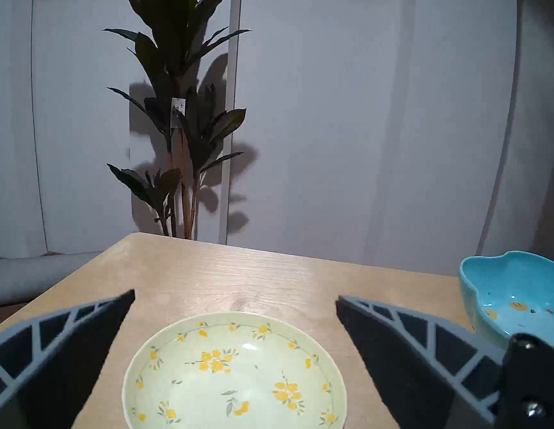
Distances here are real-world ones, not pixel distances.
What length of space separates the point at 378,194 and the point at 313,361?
1452 mm

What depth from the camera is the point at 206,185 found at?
1.54m

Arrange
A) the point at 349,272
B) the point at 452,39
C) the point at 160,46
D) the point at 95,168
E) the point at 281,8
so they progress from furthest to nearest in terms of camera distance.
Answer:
the point at 95,168
the point at 281,8
the point at 452,39
the point at 160,46
the point at 349,272

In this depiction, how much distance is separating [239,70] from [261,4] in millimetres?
337

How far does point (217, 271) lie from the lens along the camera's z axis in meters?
0.48

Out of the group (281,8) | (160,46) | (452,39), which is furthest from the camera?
(281,8)

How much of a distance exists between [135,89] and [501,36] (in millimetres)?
1746

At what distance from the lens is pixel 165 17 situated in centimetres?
103.0

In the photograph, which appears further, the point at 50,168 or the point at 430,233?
the point at 50,168

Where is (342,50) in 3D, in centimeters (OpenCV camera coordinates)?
(32.9, -79.6, 148.8)

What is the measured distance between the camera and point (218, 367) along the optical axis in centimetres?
28.9

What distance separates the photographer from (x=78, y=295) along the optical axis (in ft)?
1.22

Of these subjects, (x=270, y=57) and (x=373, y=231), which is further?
(x=373, y=231)

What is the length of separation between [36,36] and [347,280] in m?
2.20

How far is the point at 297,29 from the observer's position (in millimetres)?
1475

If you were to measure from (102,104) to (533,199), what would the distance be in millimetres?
2471

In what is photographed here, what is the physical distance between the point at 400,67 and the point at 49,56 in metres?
1.94

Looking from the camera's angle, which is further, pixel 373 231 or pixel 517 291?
pixel 373 231

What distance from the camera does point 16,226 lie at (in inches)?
67.34

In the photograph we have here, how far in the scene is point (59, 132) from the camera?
1.69 meters

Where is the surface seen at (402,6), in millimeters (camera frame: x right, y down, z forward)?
(617, -994, 1403)

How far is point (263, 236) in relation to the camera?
180.1cm

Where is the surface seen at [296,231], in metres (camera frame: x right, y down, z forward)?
(0.118, 0.094, 1.773)
